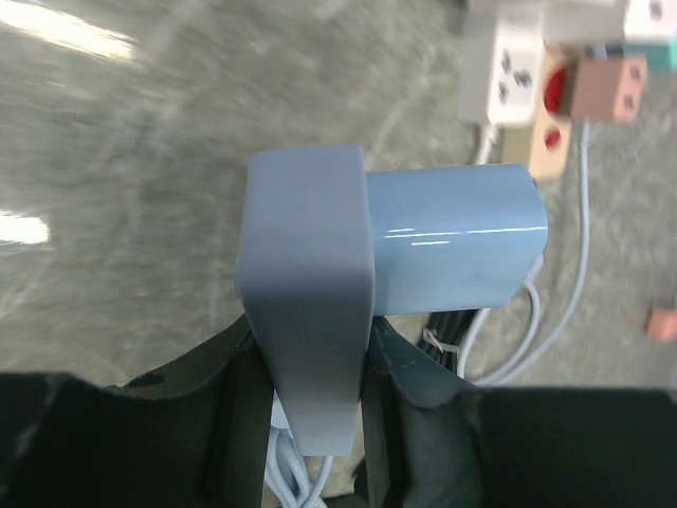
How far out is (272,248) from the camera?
0.08 metres

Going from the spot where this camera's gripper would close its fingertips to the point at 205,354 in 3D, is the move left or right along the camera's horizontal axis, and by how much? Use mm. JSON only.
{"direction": "left", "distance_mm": 23}

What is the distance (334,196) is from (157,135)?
0.17 metres

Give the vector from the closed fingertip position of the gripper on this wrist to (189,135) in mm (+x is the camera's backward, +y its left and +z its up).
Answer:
(-75, 74, 83)

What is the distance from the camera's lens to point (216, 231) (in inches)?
9.76

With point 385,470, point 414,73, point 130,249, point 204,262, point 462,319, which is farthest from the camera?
point 462,319

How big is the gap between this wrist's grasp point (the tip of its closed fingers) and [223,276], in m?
0.13

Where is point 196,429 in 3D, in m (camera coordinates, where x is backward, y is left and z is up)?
(-0.063, 0.021, -0.026)

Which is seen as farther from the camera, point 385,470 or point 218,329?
point 218,329

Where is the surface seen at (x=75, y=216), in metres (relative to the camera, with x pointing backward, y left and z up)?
(-0.210, 0.134, 0.021)

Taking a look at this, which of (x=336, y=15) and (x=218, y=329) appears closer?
(x=336, y=15)

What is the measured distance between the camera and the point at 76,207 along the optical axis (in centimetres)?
20.9

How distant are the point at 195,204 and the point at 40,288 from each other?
0.09m

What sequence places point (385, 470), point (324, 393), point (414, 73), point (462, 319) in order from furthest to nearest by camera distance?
1. point (462, 319)
2. point (414, 73)
3. point (324, 393)
4. point (385, 470)

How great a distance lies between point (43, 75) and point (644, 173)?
55.0 cm

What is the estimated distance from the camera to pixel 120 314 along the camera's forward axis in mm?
237

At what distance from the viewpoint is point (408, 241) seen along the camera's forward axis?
99 mm

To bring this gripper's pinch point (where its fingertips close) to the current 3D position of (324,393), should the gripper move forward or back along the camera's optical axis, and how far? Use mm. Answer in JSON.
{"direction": "back", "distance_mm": 26}

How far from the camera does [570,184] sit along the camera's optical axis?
40.0 cm

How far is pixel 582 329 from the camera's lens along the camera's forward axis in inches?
19.84

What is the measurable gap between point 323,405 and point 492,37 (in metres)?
0.26

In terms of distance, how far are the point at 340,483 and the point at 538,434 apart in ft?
1.31

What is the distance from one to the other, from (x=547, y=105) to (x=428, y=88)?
95 mm

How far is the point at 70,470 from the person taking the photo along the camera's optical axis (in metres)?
0.04

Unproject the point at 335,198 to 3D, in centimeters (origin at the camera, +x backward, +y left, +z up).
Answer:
(-8.8, 0.0, 1.2)

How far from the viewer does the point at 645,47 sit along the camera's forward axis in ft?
0.95
